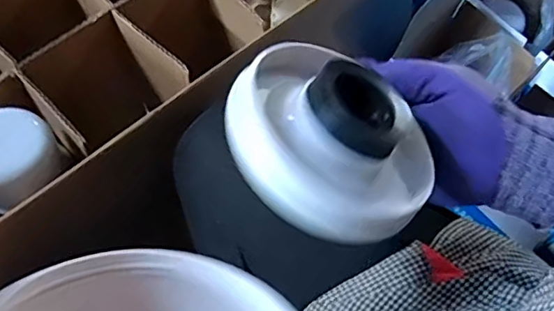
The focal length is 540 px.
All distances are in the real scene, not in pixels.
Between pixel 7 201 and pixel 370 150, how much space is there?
1.178 feet

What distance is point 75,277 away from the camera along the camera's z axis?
23.5cm

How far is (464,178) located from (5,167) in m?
0.38

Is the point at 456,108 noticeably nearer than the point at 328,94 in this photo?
No

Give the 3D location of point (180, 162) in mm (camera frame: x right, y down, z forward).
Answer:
(-89, 6, 501)

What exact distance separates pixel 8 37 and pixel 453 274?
20.80 inches

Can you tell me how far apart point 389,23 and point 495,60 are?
0.443 ft

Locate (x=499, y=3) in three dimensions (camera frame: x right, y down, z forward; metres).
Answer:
(0.303, -0.206, 0.737)

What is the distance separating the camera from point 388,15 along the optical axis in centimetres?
66.7

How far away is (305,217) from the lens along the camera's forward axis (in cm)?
27.2

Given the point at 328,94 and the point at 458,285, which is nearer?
the point at 328,94

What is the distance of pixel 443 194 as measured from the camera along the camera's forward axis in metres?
0.36

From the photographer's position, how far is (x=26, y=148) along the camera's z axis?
19.22 inches

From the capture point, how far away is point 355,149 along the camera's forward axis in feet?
0.93

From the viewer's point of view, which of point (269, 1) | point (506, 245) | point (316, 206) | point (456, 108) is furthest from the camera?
point (269, 1)

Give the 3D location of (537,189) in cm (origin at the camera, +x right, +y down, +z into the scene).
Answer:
(16.2, 2.1, 33.8)

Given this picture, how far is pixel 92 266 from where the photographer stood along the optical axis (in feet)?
0.78

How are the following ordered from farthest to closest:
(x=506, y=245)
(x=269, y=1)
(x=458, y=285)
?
(x=269, y=1), (x=506, y=245), (x=458, y=285)

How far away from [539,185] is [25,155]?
0.42m

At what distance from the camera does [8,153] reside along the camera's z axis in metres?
0.48

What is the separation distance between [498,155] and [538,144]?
0.03 m

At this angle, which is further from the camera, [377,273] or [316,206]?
[377,273]

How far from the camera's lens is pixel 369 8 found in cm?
66.0
